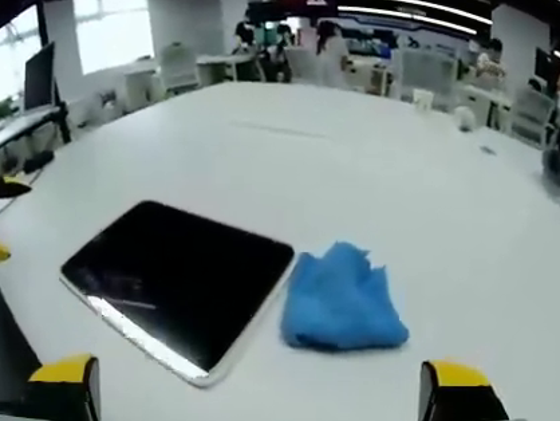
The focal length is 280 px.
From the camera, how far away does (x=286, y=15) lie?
106.28 inches

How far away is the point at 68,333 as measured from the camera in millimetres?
186

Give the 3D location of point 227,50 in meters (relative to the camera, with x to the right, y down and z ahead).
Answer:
(-1.225, -4.144, 6.323)

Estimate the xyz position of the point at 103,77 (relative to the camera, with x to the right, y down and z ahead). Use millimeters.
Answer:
(-3232, -2661, 4181)

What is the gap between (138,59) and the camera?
4198 millimetres

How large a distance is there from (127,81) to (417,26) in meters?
5.347

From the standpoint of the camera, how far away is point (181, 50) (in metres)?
3.447

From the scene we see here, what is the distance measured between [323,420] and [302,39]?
3382 mm

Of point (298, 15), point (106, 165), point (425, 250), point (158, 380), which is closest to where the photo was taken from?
point (158, 380)

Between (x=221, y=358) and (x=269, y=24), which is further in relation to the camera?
(x=269, y=24)

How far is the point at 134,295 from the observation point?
225mm

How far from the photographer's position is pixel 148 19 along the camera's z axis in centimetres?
453.0

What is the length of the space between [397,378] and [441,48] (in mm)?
6021

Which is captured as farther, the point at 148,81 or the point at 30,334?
the point at 148,81

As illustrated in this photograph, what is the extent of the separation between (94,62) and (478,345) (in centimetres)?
594.6

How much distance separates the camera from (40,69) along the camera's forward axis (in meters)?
0.632

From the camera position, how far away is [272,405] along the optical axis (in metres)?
0.157

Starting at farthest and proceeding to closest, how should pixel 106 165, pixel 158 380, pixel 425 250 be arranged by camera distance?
pixel 106 165 > pixel 425 250 > pixel 158 380

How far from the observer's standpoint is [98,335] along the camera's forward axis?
18.9cm

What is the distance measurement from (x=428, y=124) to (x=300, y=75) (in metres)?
1.890

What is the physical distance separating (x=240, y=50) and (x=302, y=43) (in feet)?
6.134

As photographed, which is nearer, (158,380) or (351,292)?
(158,380)

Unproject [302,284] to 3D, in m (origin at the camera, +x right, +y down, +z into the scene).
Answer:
(0.020, 0.063, 0.235)
